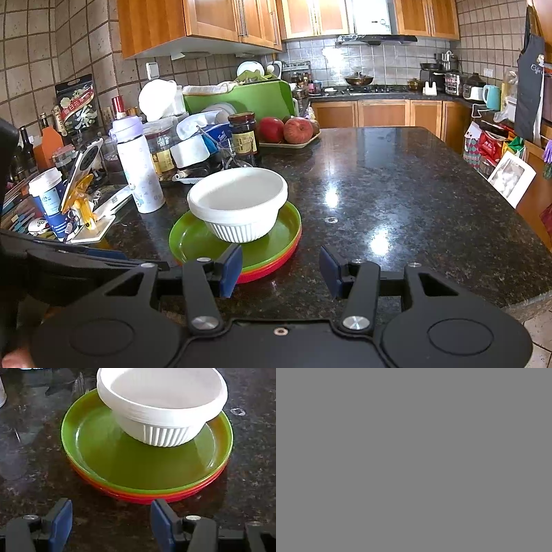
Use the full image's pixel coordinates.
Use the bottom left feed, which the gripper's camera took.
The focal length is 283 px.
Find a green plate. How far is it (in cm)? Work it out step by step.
Position in the image: (105, 453)
Edge pixels: (61, 436), (225, 465)
Size in pixels = √((225 - 61)² + (465 - 436)²) = 167 px
True size ≈ 17.1 cm
Distance = focal length × true size / size in pixels = 283 × 17.1 / 167 = 29.0 cm
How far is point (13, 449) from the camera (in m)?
0.336
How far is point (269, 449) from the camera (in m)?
0.306
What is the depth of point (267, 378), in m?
0.424
